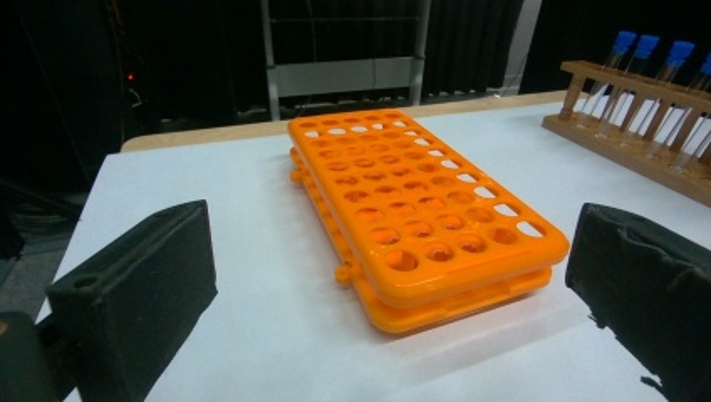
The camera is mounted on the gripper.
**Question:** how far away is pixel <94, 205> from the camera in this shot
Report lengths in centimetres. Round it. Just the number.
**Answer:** 32

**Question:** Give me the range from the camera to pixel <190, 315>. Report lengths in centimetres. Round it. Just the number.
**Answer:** 8

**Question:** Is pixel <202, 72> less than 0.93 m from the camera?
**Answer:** nope

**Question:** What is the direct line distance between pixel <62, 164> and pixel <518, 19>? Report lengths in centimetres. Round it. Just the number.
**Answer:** 269

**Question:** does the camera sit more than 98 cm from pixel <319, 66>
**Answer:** yep

